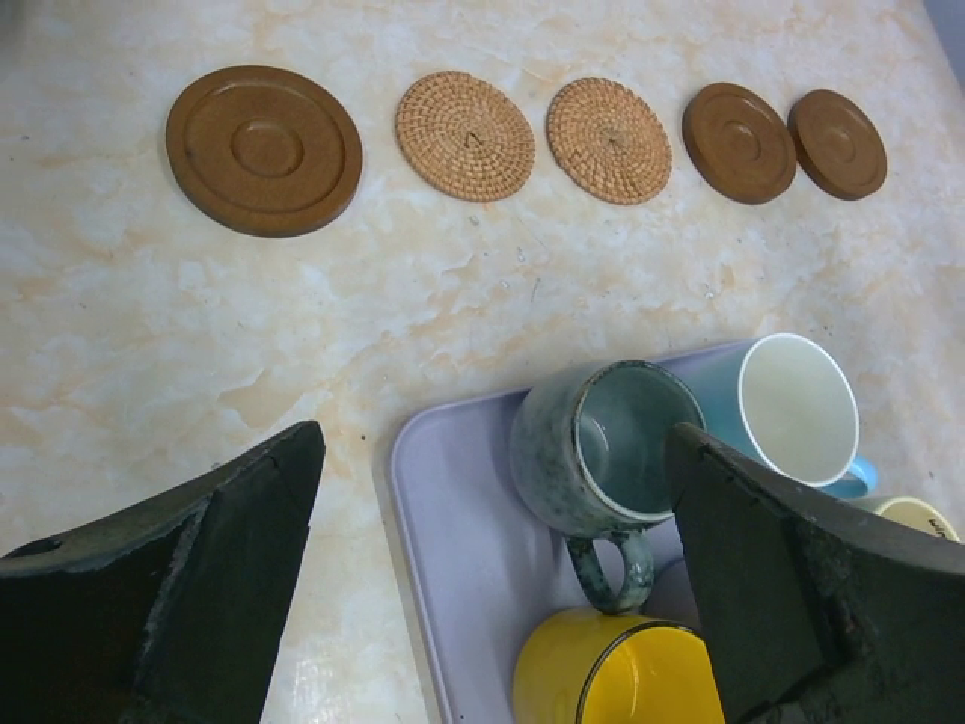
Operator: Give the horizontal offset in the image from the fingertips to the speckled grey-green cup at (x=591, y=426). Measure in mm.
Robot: 60 mm right
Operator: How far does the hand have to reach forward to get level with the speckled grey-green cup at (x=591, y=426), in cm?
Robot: 12.3 cm
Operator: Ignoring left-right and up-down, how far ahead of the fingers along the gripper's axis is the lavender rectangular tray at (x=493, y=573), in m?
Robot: 0.042 m
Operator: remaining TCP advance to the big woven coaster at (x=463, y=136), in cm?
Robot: 29.2 cm
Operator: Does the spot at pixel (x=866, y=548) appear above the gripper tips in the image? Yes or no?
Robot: no
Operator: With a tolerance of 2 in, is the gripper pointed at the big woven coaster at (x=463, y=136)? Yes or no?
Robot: no
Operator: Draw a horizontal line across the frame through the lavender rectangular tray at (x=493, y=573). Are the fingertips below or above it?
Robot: above
